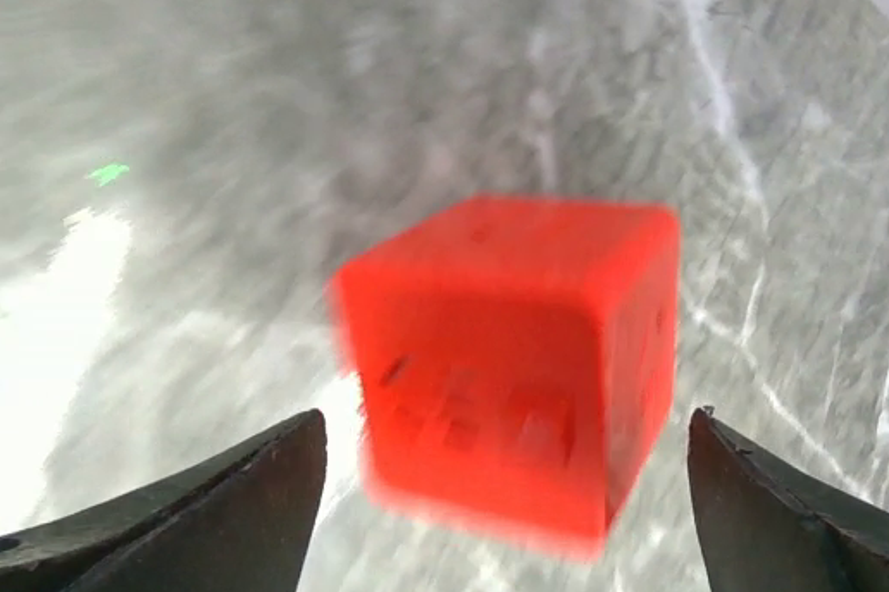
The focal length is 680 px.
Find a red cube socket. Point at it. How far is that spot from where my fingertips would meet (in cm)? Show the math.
Where the fingertips would meet: pixel (504, 432), depth ≈ 14.9 cm
Red cube socket: pixel (509, 326), depth ≈ 12.6 cm
Ahead = object depth - fingertip depth = 12.6 - 14.9 = -2.3 cm
Right of the fingertips ≈ 0.2 cm
Down from the fingertips ≈ -2.3 cm
Total distance = √(ahead² + right² + down²) = √((-2.3)² + 0.2² + (-2.3)²) = 3.3 cm
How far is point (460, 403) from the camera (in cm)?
13.9
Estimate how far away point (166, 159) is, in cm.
15.8
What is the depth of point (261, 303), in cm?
17.8
